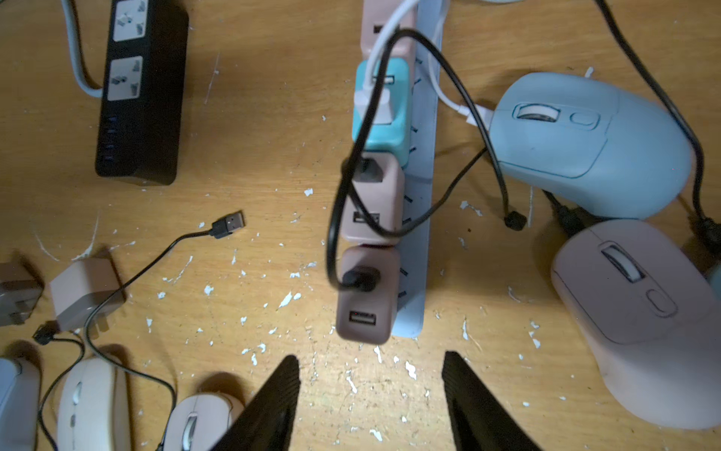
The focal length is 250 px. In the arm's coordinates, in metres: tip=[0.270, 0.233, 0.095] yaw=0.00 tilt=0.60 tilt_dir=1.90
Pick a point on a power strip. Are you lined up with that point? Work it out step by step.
Power strip: at (413, 312)
Where the gripper would land, going straight down: (374, 349)
Offset right in the picture ~ 0.016 m
Offset up in the picture ~ 0.007 m
Picture right, in the arm's axes = (cos(yaw), sin(yaw)) = (cos(0.00), sin(0.00)) = (1.000, 0.000)
Picture up, in the arm's axes = (-sin(yaw), cos(yaw)) = (0.000, 1.000)
Move = offset right * picture right + offset up * picture up = 0.016 * (1.000, 0.000) + 0.007 * (0.000, 1.000) = (0.016, 0.007) m
Goal = tip + move = (0.270, 0.233) + (0.016, 0.007) = (0.286, 0.240) m
Distance to move = sqrt(0.016**2 + 0.007**2) = 0.017 m
Lined up (within 0.02 m)? 0.017 < 0.02, so yes
